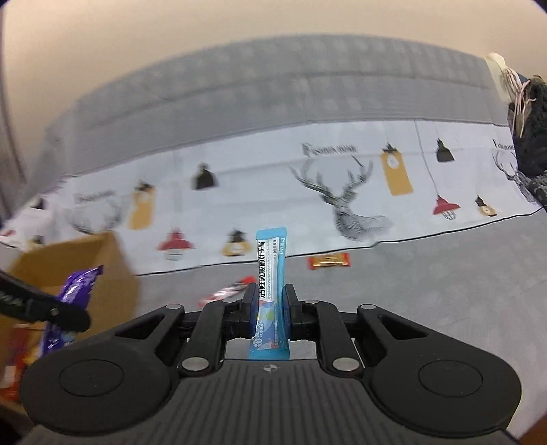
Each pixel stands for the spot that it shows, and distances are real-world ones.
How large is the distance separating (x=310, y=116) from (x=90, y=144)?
58.2 centimetres

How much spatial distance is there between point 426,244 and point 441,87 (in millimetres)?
469

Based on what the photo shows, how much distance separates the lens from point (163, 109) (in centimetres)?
54.2

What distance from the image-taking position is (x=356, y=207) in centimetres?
52.7

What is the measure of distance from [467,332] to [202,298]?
1.369 feet

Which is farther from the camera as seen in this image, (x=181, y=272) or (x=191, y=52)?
(x=191, y=52)

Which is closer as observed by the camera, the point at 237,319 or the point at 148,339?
the point at 148,339

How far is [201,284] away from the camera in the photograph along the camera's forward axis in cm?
43.1

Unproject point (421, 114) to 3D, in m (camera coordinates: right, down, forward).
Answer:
(0.387, -0.301, 0.534)

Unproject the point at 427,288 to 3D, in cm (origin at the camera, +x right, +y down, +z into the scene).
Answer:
(24.9, 9.4, 34.9)

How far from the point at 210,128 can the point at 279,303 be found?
0.530m

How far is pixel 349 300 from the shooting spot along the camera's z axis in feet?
1.187

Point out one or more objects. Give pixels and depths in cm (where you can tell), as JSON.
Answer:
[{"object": "purple bar", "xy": [73, 287]}, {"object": "light blue snack stick", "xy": [270, 270], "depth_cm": 14.7}, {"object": "orange-red bar", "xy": [330, 262], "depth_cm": 44.0}]

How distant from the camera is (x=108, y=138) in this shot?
1.784ft

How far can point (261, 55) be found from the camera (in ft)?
1.706

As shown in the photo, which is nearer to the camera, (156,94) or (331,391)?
(331,391)

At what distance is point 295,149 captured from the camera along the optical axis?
0.548 metres

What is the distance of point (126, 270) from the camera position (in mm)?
395
